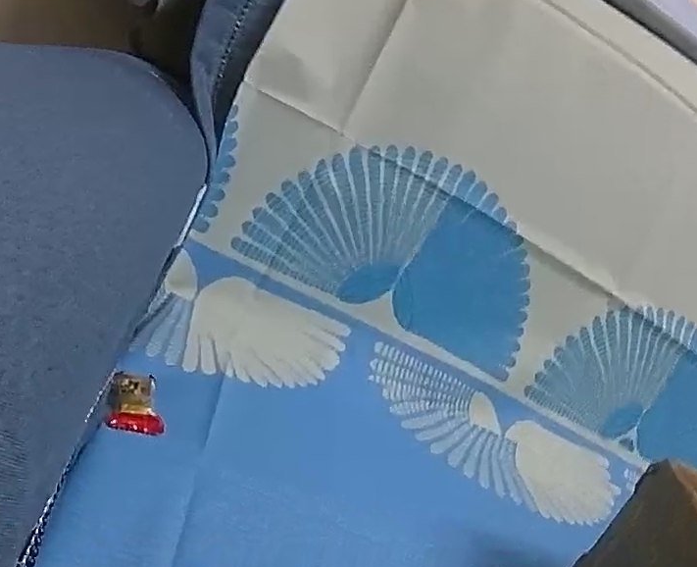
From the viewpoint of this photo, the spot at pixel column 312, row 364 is 0.594 meters away.
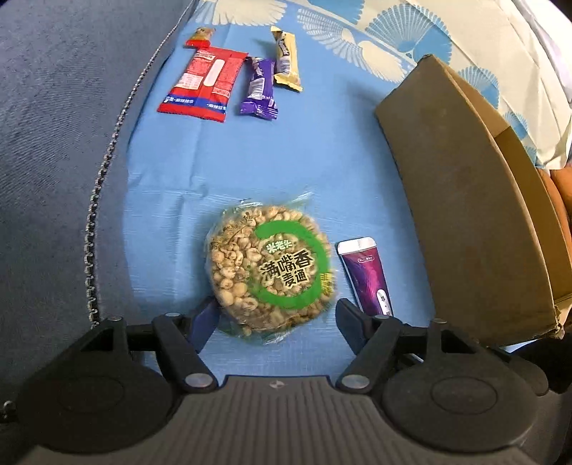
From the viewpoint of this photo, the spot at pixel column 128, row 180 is 0.173 meters away.
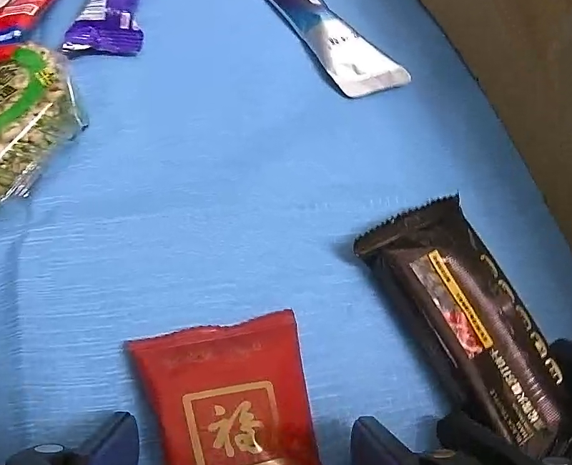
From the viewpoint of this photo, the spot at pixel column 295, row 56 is 0.263 meters away.
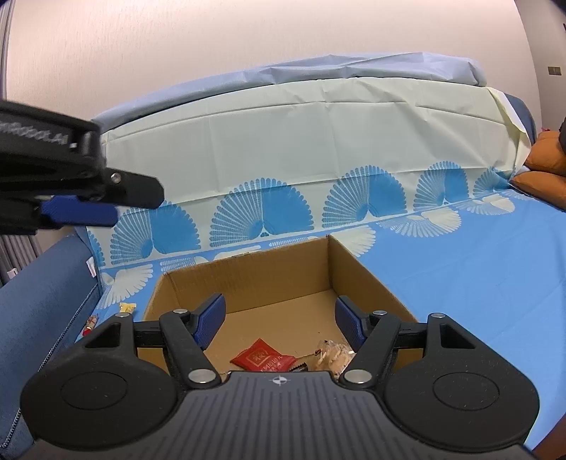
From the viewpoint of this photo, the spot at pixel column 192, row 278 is 0.400 meters away.
